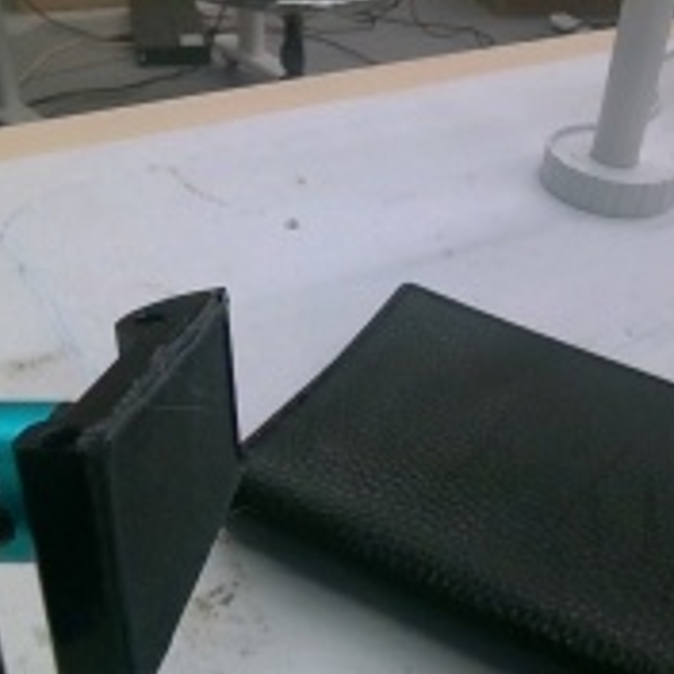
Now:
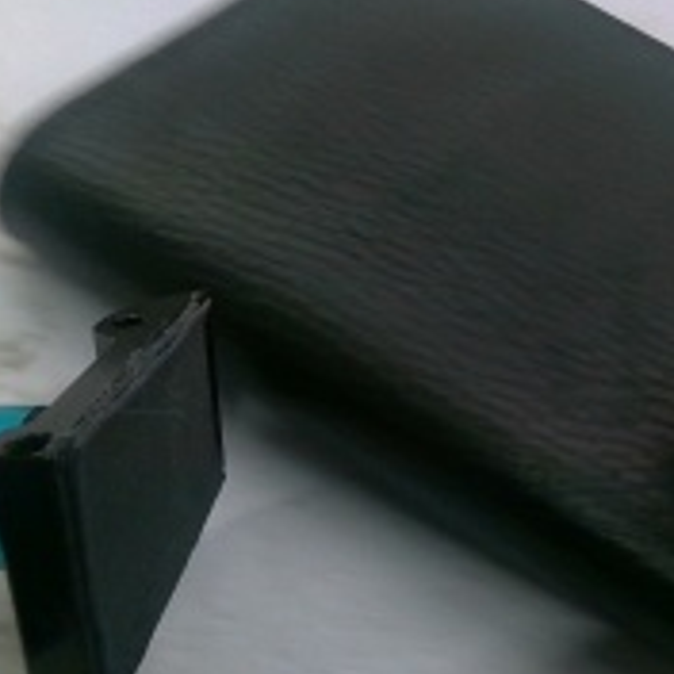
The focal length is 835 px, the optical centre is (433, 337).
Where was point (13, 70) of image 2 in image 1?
hidden
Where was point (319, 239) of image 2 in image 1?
[403, 502]
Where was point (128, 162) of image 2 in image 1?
[286, 470]
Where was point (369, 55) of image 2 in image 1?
[416, 388]
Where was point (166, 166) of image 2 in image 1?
[308, 469]
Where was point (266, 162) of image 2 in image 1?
[365, 460]
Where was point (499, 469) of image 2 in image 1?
[528, 625]
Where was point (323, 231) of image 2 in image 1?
[404, 497]
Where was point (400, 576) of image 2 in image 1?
out of view
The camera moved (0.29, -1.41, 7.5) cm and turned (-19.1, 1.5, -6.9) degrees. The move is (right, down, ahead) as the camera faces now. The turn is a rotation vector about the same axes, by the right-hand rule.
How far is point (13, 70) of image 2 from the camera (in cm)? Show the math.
Match in image 1: hidden, so can't triangulate
Depth by eye ≈ 14.0 cm
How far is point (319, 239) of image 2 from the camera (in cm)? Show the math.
Match in image 1: (403, 502)
Lens distortion: small
Without the rotation = (403, 502) rotated by (19.1, -1.5, 6.9) degrees = (379, 215)
Shift in x = 379 - 319 = 60 px
Pixels from centre = 379 - 433 = -54 px
Depth = (focal length · move right - pixels from centre · move ahead) / shift = (835 · 0.29 - (-54) · 7.5) / 60 = (242.15 - (-405)) / 60 = 647.15 / 60 = 10.8 cm
